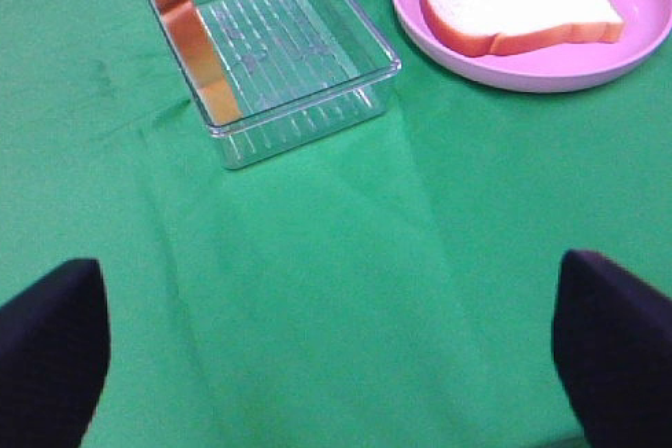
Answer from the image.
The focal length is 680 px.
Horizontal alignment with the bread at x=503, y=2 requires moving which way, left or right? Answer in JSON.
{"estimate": "right"}
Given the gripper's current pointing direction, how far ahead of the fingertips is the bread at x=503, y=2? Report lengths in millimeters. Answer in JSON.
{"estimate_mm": 406}
